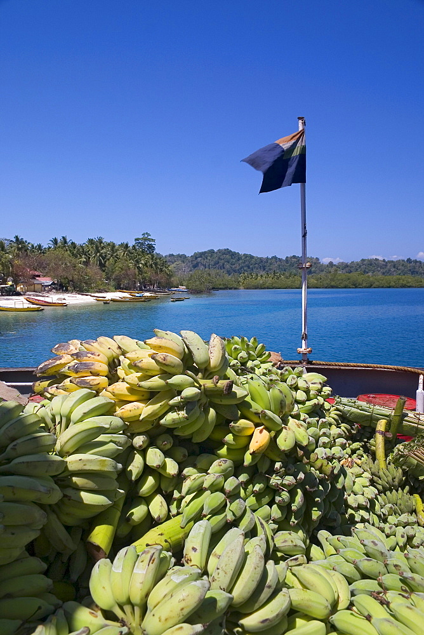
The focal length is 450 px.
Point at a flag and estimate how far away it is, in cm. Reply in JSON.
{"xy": [281, 162], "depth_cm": 385.4}
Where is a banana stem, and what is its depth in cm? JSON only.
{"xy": [106, 526], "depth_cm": 106.7}
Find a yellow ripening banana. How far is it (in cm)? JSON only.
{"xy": [86, 369], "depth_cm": 130.9}
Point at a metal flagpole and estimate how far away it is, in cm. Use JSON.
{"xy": [303, 269], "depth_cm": 383.7}
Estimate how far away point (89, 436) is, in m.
1.10
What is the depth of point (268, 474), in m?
1.23
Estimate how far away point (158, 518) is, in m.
1.11
